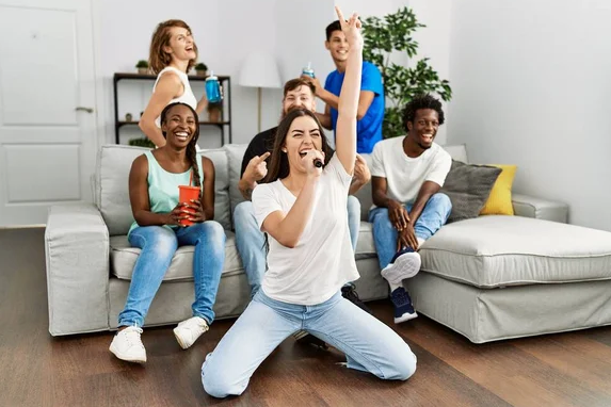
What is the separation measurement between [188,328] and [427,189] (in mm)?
1322

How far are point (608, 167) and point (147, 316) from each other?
244cm

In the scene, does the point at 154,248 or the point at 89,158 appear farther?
the point at 89,158

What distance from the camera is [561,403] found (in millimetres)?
1910

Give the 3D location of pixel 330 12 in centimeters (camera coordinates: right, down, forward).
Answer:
(18, -144, 448)

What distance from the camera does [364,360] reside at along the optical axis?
2.07m

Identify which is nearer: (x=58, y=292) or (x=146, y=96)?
(x=58, y=292)

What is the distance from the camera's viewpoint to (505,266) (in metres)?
2.38

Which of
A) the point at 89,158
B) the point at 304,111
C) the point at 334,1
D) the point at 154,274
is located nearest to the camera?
the point at 304,111

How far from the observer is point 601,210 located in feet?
10.4

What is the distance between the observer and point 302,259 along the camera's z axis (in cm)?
197

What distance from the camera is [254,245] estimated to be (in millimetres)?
2599

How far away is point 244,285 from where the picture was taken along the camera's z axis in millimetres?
2737

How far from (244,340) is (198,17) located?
14.6ft

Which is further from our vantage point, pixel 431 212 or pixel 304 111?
pixel 431 212

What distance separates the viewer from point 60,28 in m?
5.31

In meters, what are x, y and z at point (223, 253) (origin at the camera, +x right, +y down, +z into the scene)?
(-0.35, 0.21, 2.55)

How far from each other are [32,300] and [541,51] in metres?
3.19

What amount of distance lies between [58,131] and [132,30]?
3.80ft

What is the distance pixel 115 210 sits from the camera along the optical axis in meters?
2.87

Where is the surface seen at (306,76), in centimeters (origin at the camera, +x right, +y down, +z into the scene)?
(1, -63, 293)

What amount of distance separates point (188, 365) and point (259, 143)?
1.12 metres

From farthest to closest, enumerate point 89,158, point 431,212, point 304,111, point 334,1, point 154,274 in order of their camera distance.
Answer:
point 89,158
point 334,1
point 431,212
point 154,274
point 304,111
